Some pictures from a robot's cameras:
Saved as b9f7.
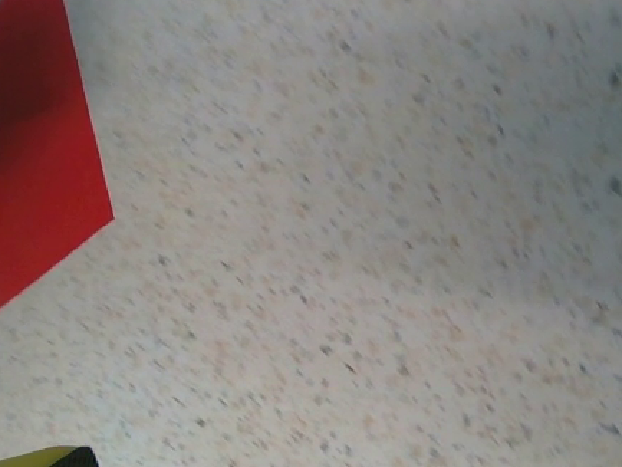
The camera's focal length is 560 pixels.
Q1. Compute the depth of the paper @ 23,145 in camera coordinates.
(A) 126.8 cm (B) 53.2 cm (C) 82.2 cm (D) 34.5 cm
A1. D

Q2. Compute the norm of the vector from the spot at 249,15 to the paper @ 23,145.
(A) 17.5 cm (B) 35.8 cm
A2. A

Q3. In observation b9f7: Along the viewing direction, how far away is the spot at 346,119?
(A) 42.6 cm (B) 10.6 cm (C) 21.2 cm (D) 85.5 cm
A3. C

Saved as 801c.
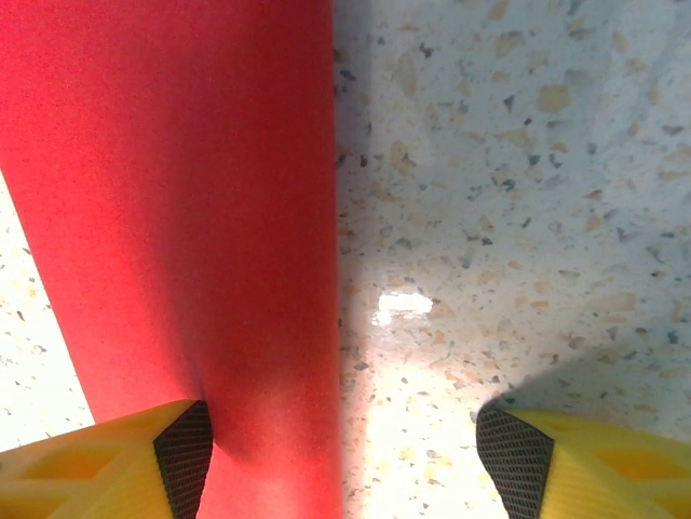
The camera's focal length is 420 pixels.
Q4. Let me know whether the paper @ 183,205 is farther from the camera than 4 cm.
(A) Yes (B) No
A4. A

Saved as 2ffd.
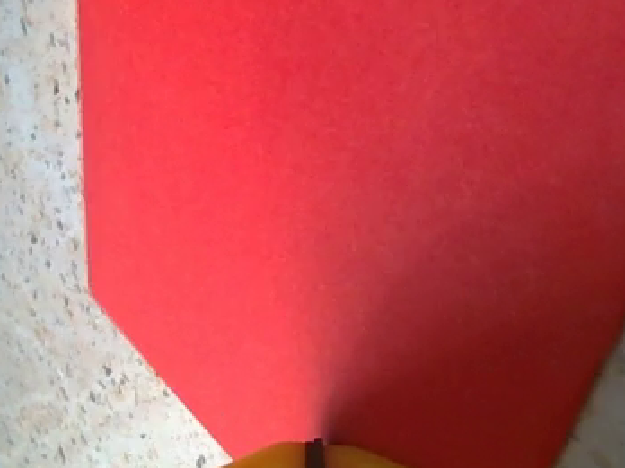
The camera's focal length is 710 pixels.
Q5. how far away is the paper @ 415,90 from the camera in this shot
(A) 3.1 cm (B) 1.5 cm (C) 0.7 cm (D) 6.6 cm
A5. D

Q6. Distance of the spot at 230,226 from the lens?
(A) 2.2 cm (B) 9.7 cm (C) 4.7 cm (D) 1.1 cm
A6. B

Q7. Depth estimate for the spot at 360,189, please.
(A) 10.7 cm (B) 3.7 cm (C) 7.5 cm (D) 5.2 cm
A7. C

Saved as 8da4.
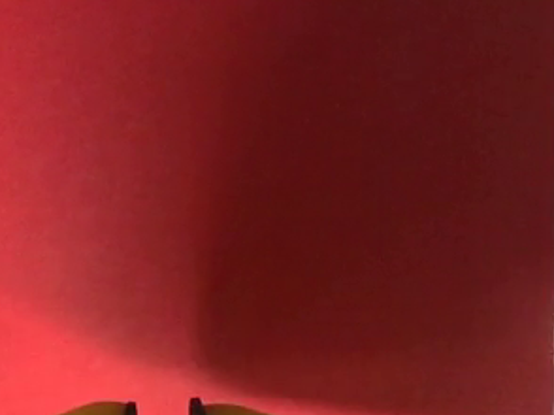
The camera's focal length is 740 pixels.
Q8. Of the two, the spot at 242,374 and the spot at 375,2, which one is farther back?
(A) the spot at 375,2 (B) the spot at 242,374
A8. B

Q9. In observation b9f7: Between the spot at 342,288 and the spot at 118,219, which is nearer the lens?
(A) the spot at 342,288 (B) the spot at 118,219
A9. A

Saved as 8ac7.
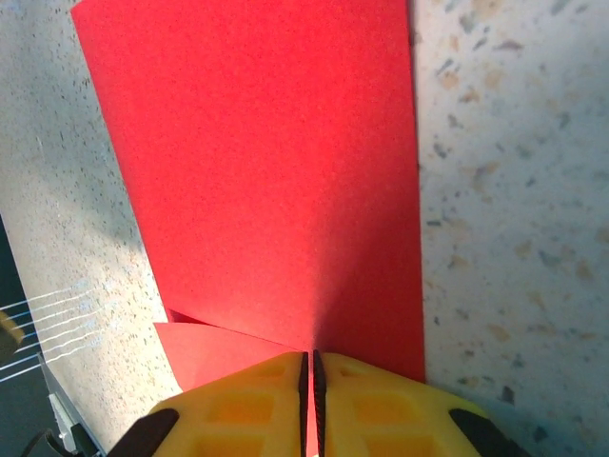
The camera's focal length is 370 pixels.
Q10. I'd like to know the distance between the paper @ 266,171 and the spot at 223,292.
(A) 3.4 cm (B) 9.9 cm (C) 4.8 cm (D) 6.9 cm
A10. C

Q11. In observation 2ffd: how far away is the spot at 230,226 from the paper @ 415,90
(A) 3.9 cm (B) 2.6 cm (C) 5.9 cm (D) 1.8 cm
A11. A

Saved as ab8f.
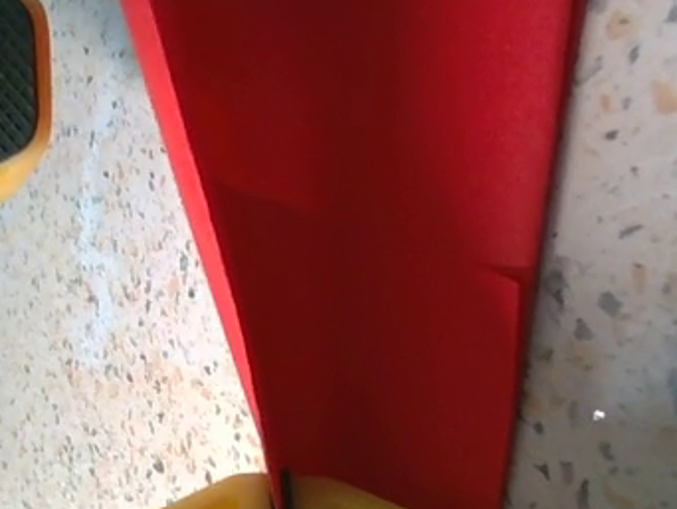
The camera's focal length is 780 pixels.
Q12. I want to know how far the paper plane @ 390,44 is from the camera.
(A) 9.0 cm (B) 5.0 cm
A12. A

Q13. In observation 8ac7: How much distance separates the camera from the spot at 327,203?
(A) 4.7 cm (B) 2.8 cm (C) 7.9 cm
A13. C

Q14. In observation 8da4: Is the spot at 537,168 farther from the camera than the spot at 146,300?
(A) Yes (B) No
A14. B

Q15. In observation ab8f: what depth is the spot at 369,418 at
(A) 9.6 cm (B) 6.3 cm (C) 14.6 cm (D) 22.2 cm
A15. A

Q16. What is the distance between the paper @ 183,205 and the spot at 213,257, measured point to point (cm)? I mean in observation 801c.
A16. 1.2 cm.

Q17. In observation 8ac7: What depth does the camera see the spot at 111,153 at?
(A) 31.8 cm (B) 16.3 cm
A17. B

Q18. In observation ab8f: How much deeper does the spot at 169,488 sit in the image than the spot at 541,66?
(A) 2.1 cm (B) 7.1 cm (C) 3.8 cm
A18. B

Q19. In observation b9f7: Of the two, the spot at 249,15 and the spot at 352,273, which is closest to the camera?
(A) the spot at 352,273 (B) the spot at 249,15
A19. A

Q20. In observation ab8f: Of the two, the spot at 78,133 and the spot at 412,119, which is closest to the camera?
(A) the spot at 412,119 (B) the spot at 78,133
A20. A

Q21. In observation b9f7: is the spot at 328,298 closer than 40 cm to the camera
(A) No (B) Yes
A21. B

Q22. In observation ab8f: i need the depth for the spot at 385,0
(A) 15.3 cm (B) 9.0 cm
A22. B

